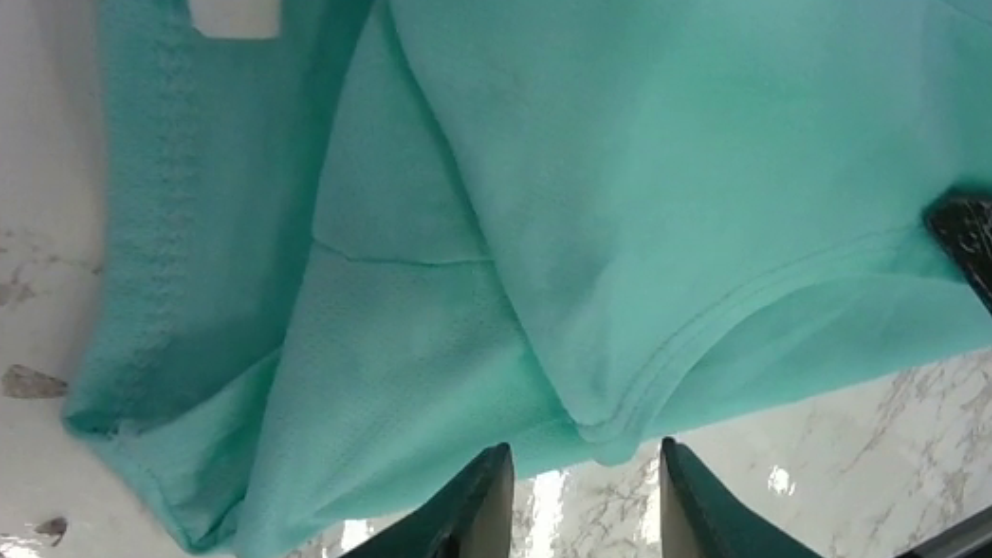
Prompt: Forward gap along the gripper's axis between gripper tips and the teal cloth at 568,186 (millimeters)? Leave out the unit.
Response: 49

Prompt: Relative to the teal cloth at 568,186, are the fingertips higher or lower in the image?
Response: lower

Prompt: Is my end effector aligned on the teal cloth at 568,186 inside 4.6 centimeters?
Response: yes

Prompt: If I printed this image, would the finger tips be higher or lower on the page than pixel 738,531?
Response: higher

